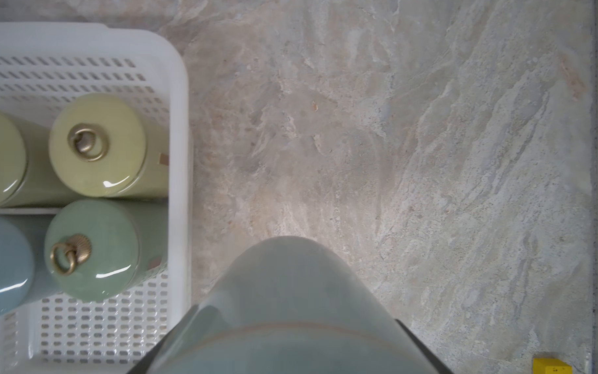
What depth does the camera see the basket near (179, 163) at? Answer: It's about 6.6 in away.
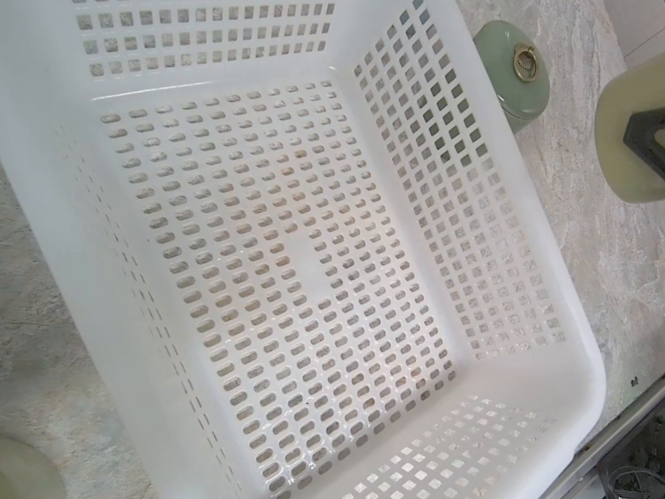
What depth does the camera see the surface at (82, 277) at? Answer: It's about 6.8 in away.
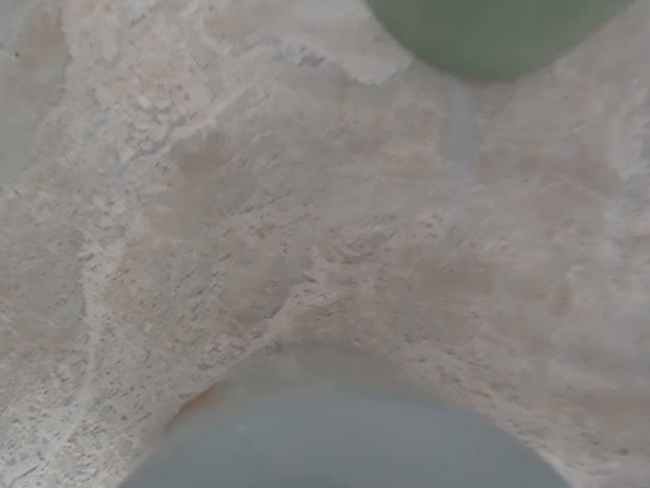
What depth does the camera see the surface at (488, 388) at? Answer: It's about 5.9 in away.
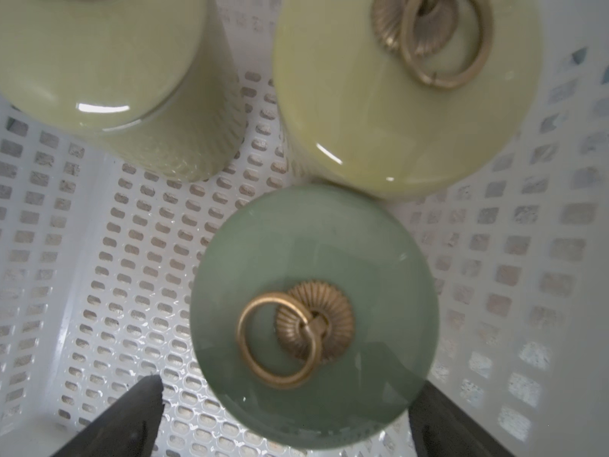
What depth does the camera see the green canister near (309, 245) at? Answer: It's about 3.1 in away.
